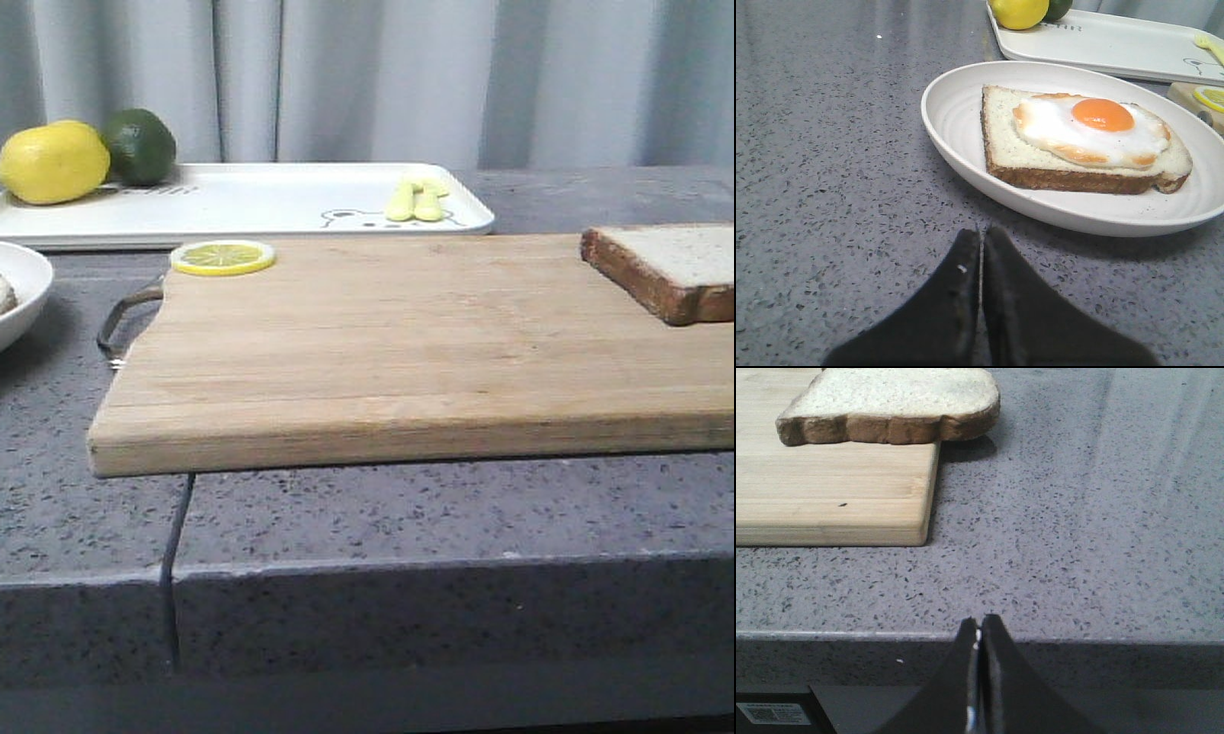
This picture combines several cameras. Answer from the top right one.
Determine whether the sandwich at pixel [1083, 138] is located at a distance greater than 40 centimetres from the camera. no
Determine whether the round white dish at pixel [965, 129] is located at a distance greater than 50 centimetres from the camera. no
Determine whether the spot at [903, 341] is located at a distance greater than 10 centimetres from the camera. no
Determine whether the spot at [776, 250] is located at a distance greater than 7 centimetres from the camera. yes
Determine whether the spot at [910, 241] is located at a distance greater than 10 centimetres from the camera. yes
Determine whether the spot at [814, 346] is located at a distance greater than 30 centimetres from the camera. no
